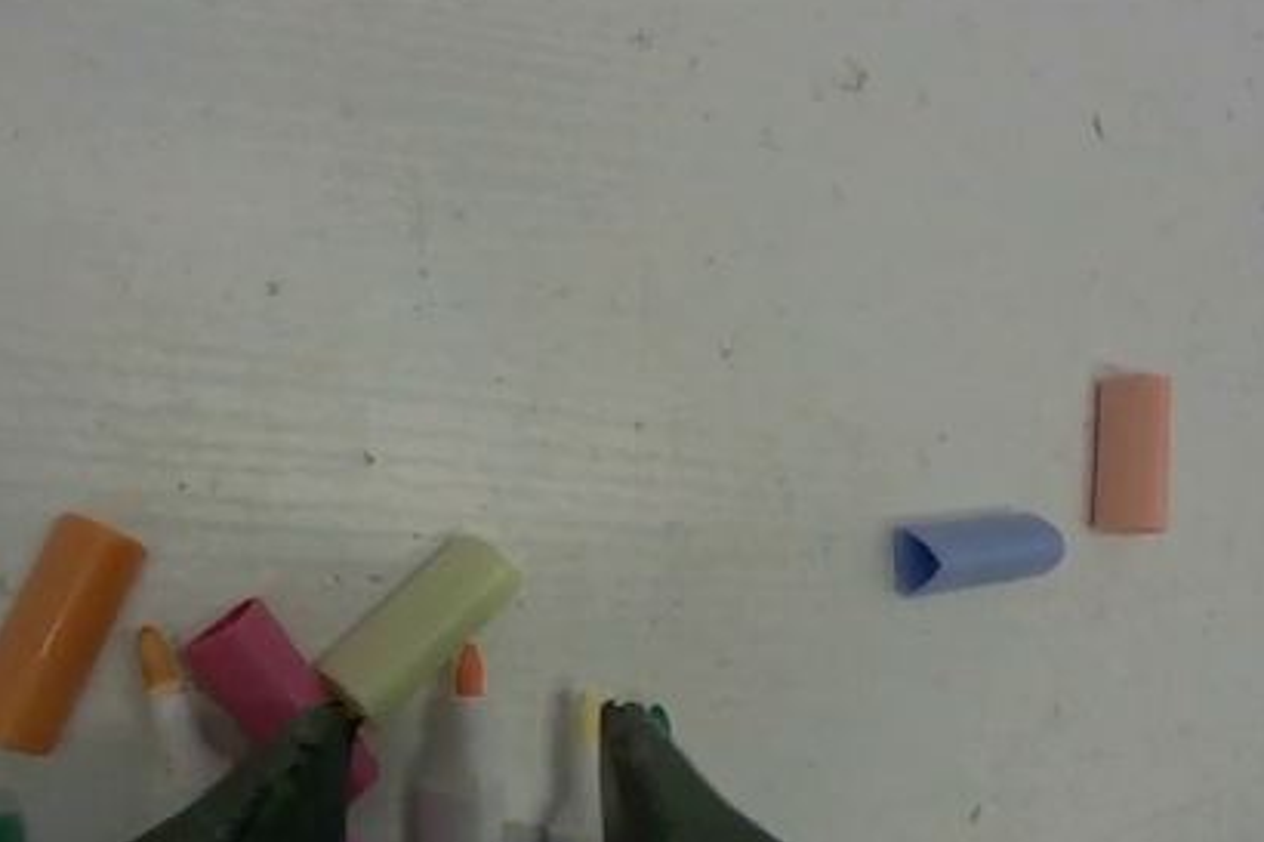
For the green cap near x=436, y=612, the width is 1.3 cm.
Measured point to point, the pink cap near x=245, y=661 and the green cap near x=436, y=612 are 2.8 cm apart.
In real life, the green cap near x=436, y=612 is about 3.1 cm long.
